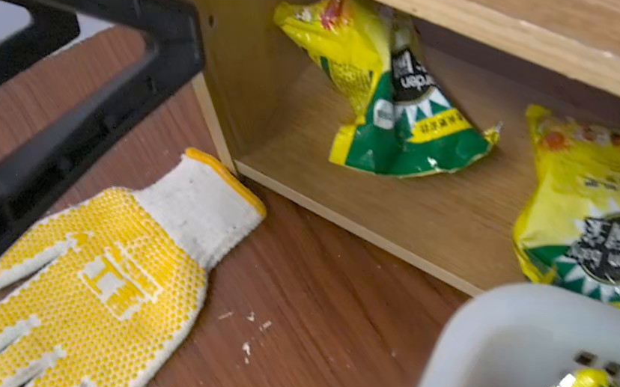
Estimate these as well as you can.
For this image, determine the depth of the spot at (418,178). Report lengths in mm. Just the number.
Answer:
347
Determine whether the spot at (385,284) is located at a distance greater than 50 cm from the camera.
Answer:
no
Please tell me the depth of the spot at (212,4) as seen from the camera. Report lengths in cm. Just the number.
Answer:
29.2
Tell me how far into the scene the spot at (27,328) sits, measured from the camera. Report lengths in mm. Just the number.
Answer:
304
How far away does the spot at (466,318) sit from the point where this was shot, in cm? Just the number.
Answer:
19.0
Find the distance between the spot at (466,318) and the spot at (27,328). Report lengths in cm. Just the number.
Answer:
26.1
